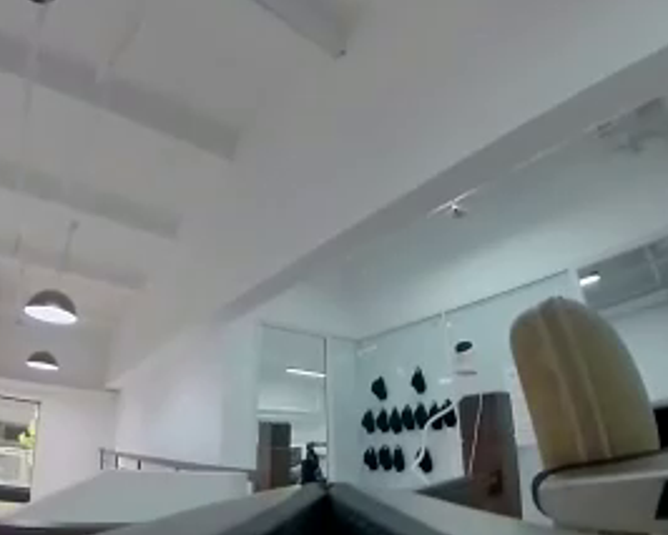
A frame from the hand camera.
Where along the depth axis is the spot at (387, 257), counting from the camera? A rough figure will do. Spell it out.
Four hundred centimetres
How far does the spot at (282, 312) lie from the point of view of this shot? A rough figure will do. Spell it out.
Three hundred sixty-two centimetres
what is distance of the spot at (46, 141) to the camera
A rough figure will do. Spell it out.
Two hundred sixty-nine centimetres
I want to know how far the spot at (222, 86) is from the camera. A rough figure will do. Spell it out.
Two hundred sixty-six centimetres
